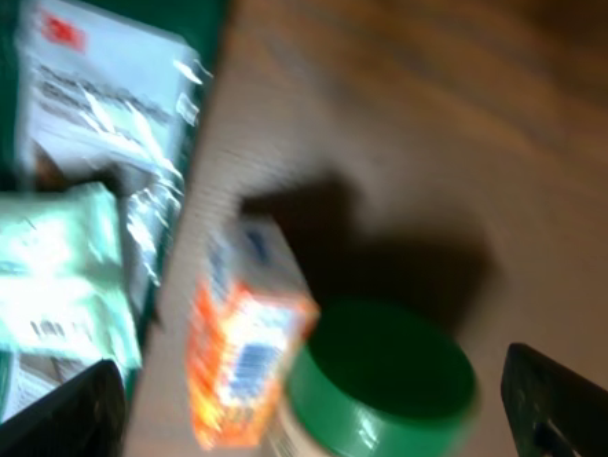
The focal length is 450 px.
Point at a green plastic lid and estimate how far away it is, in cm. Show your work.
Position in the image: (380, 381)
Endpoints: (305, 348), (462, 434)
Apparent size = sqrt((462 - 305)^2 + (434 - 348)^2) = 179 px
Actual size: about 5.7 cm
Depth = focal length * actual size / apparent size = 450 * 5.7 / 179 = 14.3 cm
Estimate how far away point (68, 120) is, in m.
0.169
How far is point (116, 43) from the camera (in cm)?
15.6
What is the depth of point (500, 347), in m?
0.189
